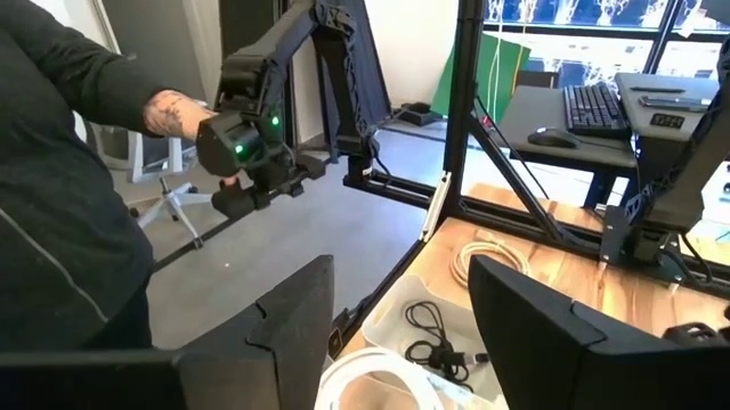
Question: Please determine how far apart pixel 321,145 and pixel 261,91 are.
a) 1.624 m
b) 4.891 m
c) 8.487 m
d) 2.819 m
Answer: d

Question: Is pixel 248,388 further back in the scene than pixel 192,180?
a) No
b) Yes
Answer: a

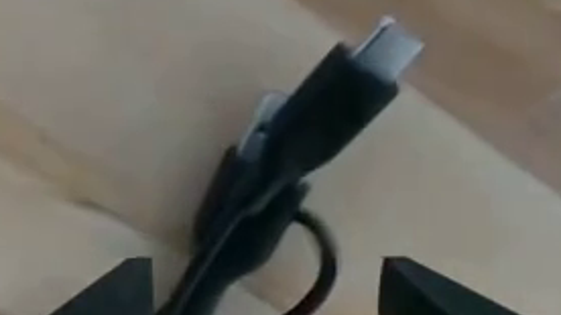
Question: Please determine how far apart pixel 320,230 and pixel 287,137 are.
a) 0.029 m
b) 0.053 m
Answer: a

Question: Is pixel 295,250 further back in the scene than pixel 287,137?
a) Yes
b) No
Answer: a

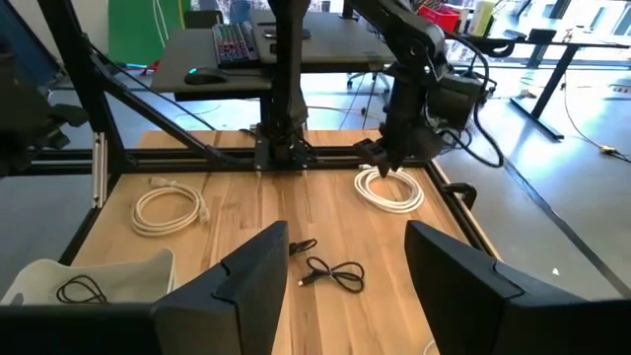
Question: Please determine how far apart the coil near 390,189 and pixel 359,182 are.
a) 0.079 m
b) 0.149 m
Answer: a

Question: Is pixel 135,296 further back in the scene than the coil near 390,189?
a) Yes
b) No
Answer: b

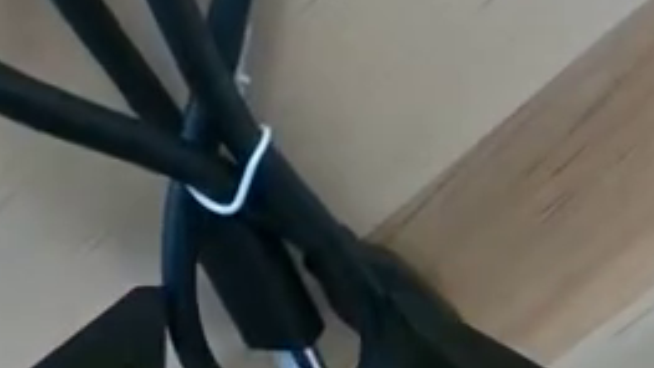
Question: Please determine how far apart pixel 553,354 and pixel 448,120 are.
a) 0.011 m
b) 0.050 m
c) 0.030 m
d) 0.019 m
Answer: b

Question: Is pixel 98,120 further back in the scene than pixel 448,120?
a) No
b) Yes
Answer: a

